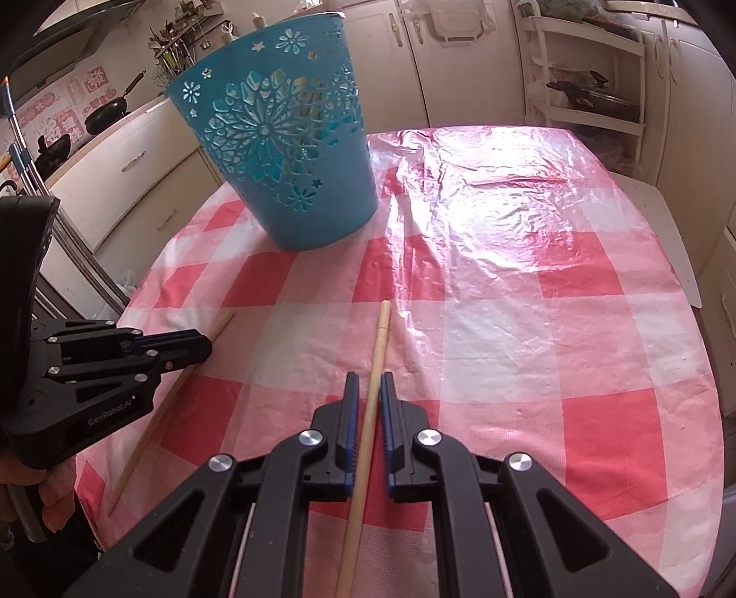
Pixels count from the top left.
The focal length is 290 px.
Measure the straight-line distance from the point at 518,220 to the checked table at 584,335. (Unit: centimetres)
9.6 centimetres.
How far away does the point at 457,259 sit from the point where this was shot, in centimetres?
17.0 centimetres.
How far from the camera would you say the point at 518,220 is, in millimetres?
178 millimetres.
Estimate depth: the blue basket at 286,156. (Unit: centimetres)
15.5 centimetres.
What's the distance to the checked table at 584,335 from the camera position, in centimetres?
11.4 centimetres.
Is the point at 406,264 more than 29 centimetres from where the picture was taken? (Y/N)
N.
